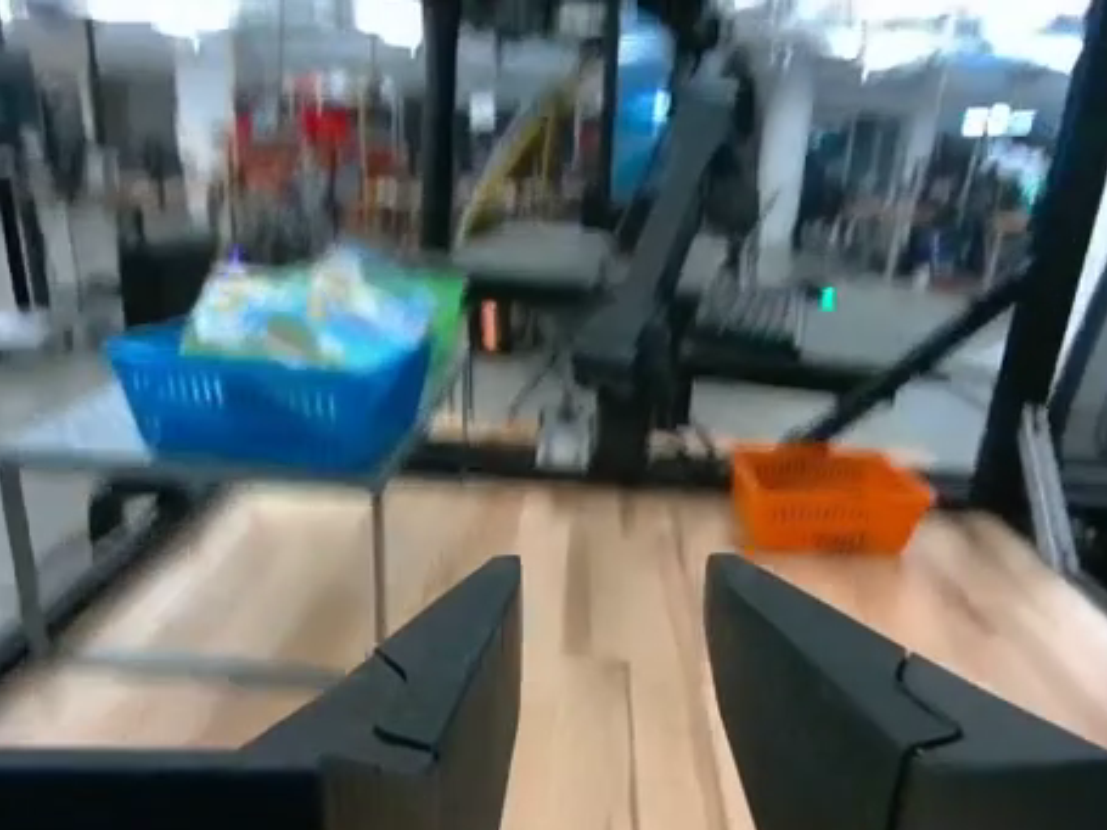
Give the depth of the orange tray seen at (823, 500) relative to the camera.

63.0 cm

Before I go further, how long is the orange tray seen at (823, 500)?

15.8 cm

